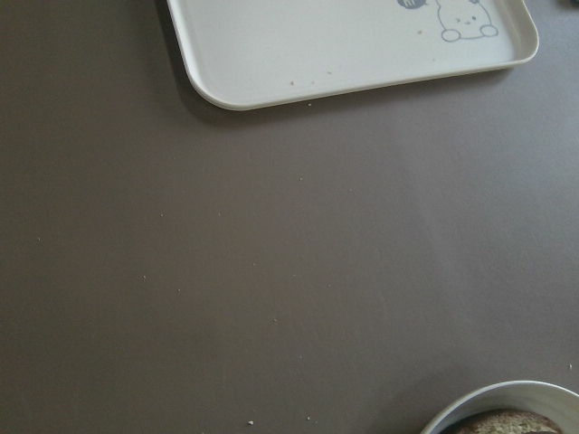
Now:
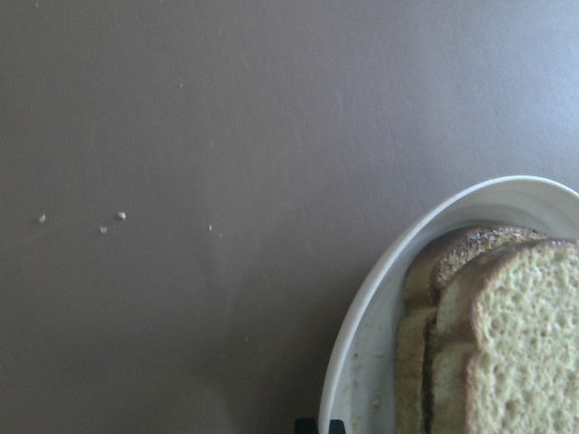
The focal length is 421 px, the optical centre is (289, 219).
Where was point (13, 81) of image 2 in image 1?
[172, 343]
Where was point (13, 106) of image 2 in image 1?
[174, 360]
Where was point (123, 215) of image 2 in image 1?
[251, 422]
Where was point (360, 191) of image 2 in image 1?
[408, 366]
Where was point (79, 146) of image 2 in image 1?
[217, 379]
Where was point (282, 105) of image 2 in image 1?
[343, 314]
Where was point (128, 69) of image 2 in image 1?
[240, 315]
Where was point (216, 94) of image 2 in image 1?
[298, 318]
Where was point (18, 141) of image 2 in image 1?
[181, 384]
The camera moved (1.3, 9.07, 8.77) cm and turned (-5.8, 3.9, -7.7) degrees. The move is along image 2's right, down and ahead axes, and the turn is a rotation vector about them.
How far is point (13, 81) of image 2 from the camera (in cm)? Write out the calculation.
Same point in image 1: (172, 343)
Lens distortion: small
With the camera's turn undone = (172, 343) rotated by (5.8, -3.9, 7.7) degrees = (131, 282)
Parallax in y = 282 - 81 = 201 px
Pixels from centre = 282 - 219 = 63 px
Depth = (focal length * move down - pixels from centre * move ahead) / parallax = (421 * 9.07 - 63 * 8.77) / 201 = (3818.47 - 552.51) / 201 = 3265.96 / 201 = 16.2 cm
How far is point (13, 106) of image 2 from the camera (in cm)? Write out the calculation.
Same point in image 1: (174, 360)
Lens distortion: small
With the camera's turn undone = (174, 360) rotated by (5.8, -3.9, 7.7) degrees = (131, 298)
Parallax in y = 298 - 106 = 192 px
Pixels from centre = 298 - 219 = 79 px
Depth = (focal length * move down - pixels from centre * move ahead) / parallax = (421 * 9.07 - 79 * 8.77) / 192 = (3818.47 - 692.83) / 192 = 3125.64 / 192 = 16.3 cm
